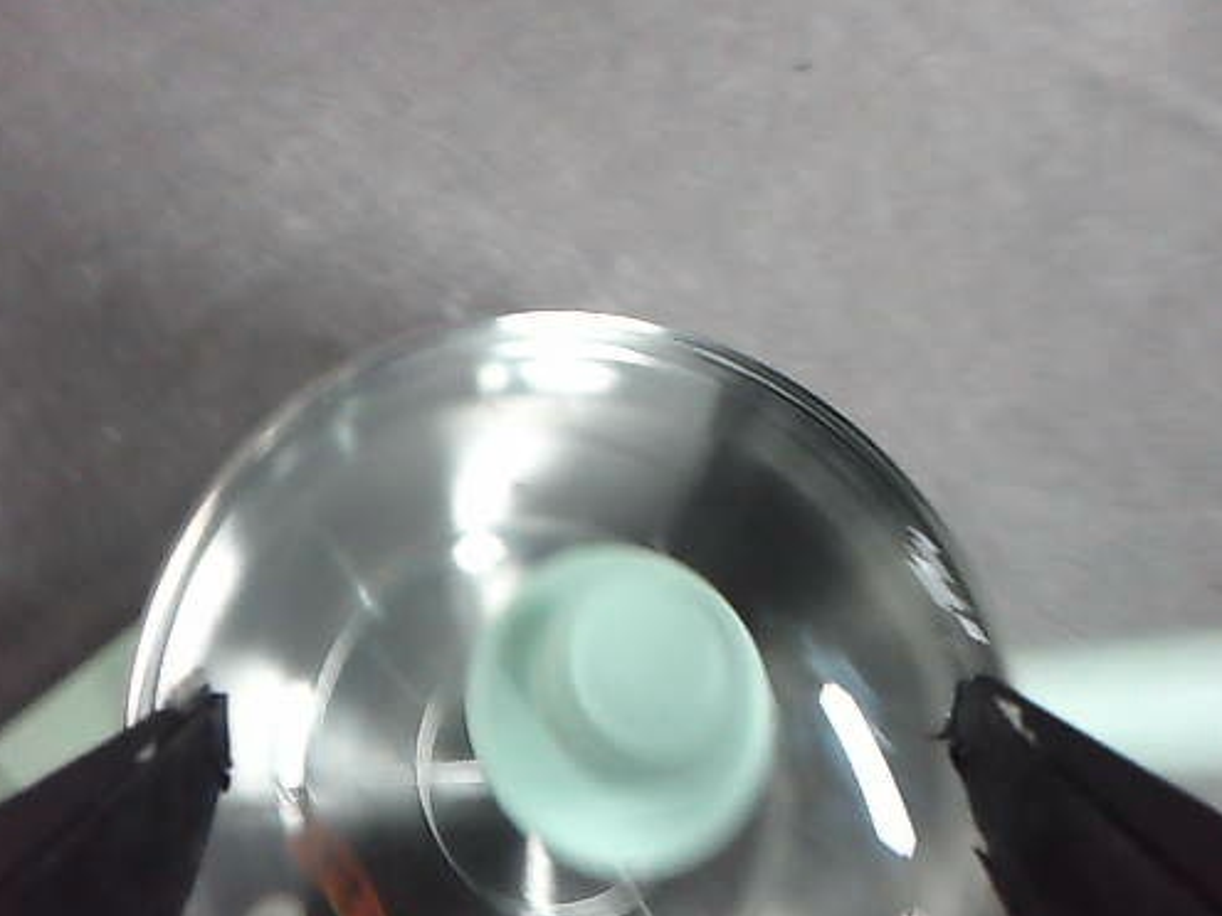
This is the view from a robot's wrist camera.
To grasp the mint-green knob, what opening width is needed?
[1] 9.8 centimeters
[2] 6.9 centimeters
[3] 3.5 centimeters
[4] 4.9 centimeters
4
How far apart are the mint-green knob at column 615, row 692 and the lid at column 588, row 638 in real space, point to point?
0.9 centimeters.
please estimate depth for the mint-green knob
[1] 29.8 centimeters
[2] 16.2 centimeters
2
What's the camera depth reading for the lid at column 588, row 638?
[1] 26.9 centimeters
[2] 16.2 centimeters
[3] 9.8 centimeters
2
